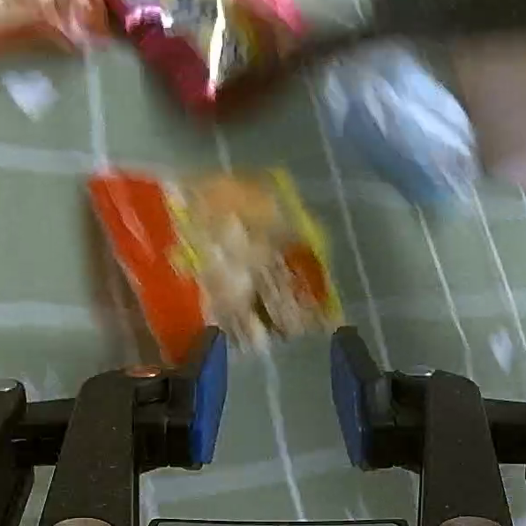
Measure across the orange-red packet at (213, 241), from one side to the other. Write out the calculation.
Real size ≈ 5.5 cm
Edge pixels: (199, 177), (235, 341)
Size in pixels = √((235 − 199)² + (341 − 177)²) = 168 px
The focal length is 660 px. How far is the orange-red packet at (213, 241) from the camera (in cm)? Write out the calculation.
Depth = focal length × real size ÷ size in pixels = 660 × 5.5 ÷ 168 = 21.6 cm
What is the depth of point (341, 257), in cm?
24.5
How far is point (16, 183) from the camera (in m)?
0.182
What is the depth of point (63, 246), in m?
0.182
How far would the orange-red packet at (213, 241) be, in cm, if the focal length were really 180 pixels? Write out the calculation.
Depth = focal length × real size ÷ size in pixels = 180 × 5.5 ÷ 168 = 5.9 cm
